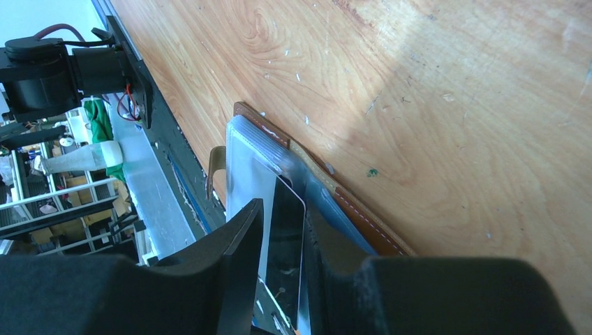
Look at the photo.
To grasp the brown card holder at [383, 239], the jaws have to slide right.
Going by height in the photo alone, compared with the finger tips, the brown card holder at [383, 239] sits lower.
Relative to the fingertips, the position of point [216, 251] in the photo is lower.
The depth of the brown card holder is 0.121m.
